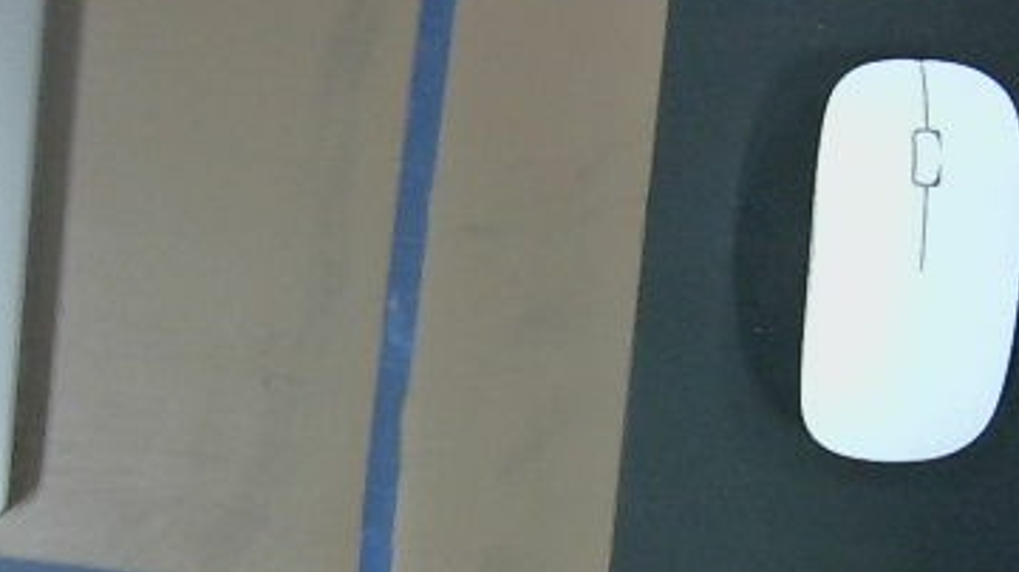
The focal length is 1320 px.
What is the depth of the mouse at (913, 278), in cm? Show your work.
Real span ≈ 11.2 cm
Edge pixels: (898, 460), (932, 59)
Span in the image = √((932 − 898)² + (460 − 59)²) = 402 px
Depth = focal length × real span ÷ span in the image = 1320 × 11.2 ÷ 402 = 36.8 cm
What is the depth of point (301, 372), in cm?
38.4
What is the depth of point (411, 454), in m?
0.39
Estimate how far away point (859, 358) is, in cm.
36.4
